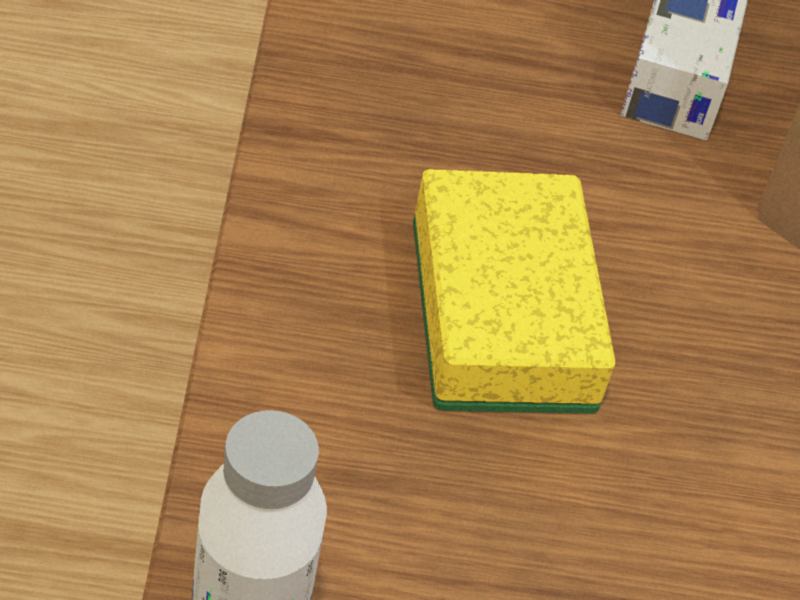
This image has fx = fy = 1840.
(1) Which lies at the greater depth: the bottle at column 261, row 514 or the sponge at column 510, row 293?
Solution: sponge
(2) For the log: distance between the sponge at column 510, row 293 and the bottle at column 261, row 514? I need it in inches. A rough figure will do. Number only.
Solution: 8
(3) From the camera's point of view, is pixel column 182, row 366 or pixel column 238, row 315 farther away?
Solution: pixel column 182, row 366
(4) distance from camera to pixel column 280, row 419? I need it in inches. A rough figure will do. Number only.
Solution: 24
(5) What depth does the camera see pixel column 659, row 96 at? I need it in inches. A rough figure will do. Number only.
Solution: 34
(6) What's the depth to pixel column 710, row 379? I need it in inches. A rough figure will do. Number only.
Solution: 31
(7) State how much farther from the camera pixel column 428, row 265 is than pixel column 310, row 582. I need it in inches. A rough figure will do. Number only.
Solution: 5
